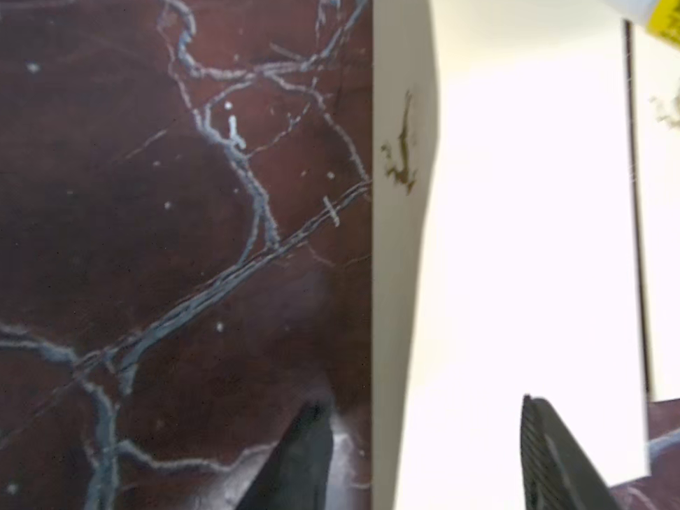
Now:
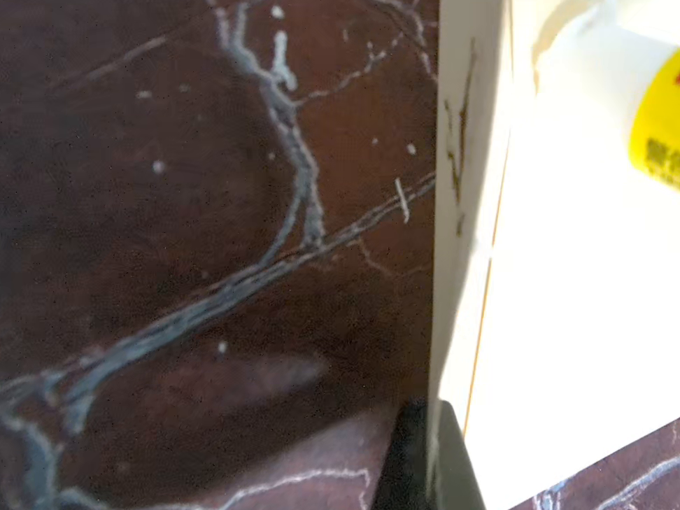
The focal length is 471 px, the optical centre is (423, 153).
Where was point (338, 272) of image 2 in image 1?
[294, 266]
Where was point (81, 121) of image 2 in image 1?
[122, 183]
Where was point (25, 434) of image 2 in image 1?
[95, 395]
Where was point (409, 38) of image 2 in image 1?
[314, 106]
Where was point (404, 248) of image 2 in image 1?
[339, 245]
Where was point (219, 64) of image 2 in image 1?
[197, 140]
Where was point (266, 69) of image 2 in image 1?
[226, 138]
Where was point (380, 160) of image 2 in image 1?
[310, 185]
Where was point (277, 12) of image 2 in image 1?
[228, 106]
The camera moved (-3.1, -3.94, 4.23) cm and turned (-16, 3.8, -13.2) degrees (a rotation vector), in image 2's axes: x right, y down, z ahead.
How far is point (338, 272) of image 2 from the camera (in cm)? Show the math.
Same point in image 1: (294, 266)
Lens distortion: small, but non-square pixels can throw off triangulation
Depth by eye: about 9.3 cm
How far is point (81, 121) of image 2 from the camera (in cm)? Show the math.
Same point in image 1: (122, 183)
Lens distortion: small
Without the rotation = (122, 183) rotated by (16, -3.8, 13.2) degrees = (78, -32)
Disparity in y = -32 - 121 = -153 px
Pixels from centre = -32 - 153 = -185 px
Depth = (focal length * move down - pixels from centre * move ahead) / disparity = (471 * (-3.94) - (-185) * 4.23) / (-153) = (-1855.74 - (-782.55)) / (-153) = -1073.19 / (-153) = 7.0 cm
